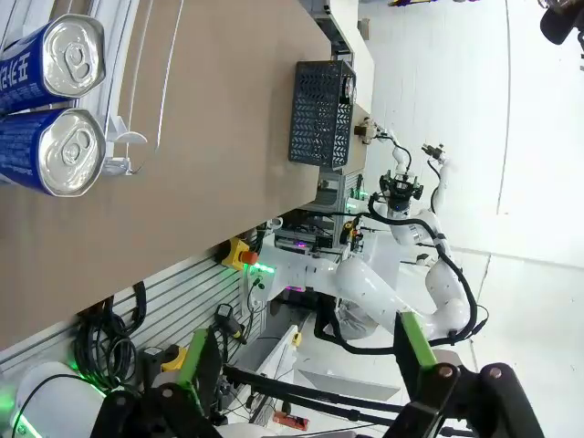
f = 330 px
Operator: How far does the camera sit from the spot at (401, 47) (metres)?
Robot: 4.272 metres
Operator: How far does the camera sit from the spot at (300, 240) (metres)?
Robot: 3.174 metres
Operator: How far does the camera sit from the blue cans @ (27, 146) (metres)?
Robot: 0.134 metres
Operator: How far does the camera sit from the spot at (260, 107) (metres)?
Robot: 0.668 metres
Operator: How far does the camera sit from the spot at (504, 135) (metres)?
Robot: 4.077 metres
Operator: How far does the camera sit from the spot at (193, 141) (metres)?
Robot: 0.482 metres
